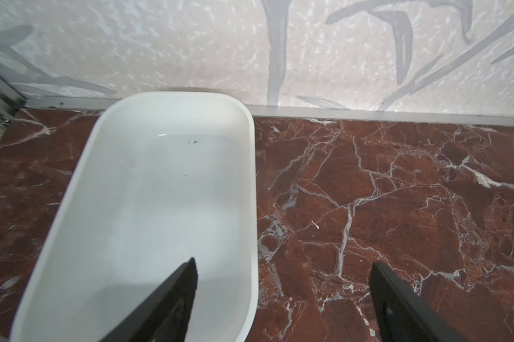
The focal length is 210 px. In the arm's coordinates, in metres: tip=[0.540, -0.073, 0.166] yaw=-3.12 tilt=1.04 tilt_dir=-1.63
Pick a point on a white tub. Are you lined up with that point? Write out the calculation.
White tub: pixel (158, 204)
Where the gripper would land if lowered vertically: (263, 286)
Gap right in the picture ≈ -0.129 m
Gap up in the picture ≈ 0.078 m
Picture right, in the arm's axes = (cos(yaw), sin(yaw)) = (cos(-3.12), sin(-3.12)) = (-1.000, -0.022)
Picture up, in the arm's axes = (-sin(yaw), cos(yaw)) = (0.022, -1.000)
Move = gap right * picture right + gap up * picture up = -0.129 * (-1.000, -0.022) + 0.078 * (0.022, -1.000) = (0.131, -0.075) m
Target = tip + move = (0.540, -0.073) + (0.131, -0.075) = (0.671, -0.148) m
Length of the move = sqrt(0.131^2 + (-0.075)^2) = 0.151 m
Lined up (within 0.02 m)? 0.151 >= 0.02, so no
